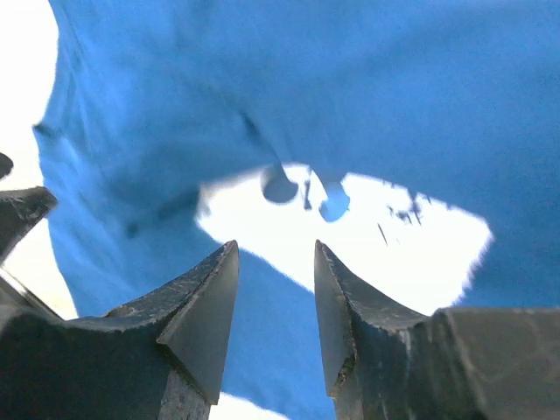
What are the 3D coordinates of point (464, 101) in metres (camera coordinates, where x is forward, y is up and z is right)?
(0.169, 0.053, 0.088)

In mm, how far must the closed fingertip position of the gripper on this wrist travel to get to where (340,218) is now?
75

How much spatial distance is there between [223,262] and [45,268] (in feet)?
1.151

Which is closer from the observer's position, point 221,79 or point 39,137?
point 221,79

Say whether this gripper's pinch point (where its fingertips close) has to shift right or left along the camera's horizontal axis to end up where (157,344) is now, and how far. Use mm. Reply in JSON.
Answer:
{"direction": "left", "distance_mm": 18}

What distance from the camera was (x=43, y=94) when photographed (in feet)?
1.006

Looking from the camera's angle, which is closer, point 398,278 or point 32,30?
point 398,278

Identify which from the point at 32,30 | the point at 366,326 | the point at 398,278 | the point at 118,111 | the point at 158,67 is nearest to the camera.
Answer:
the point at 366,326

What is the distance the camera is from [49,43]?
0.288 meters

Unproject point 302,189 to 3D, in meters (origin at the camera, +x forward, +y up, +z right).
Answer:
(0.219, 0.012, 0.010)

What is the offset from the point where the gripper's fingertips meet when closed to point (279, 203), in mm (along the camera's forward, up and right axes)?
(79, 22, 0)

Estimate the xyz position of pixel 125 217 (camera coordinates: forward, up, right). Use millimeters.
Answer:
(292, -8, -138)

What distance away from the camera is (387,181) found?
195 millimetres

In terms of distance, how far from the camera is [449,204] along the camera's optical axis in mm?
183

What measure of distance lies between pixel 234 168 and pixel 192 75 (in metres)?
0.069

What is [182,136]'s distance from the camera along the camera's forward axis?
245 millimetres

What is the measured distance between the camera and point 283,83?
207 mm

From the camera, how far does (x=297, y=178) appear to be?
218mm

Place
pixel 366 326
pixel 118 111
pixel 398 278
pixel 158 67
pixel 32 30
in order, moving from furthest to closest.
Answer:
1. pixel 32 30
2. pixel 118 111
3. pixel 158 67
4. pixel 398 278
5. pixel 366 326

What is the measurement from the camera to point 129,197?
284mm

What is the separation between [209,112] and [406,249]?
0.153 metres

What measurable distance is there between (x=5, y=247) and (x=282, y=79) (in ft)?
0.555

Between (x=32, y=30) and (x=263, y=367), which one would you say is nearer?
(x=263, y=367)

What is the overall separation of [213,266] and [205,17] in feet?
0.596

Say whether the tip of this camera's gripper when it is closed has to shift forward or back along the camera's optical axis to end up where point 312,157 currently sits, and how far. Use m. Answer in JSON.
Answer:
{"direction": "forward", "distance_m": 0.061}

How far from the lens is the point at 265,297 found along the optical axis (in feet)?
0.820

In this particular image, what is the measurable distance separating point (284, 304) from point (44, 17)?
306mm
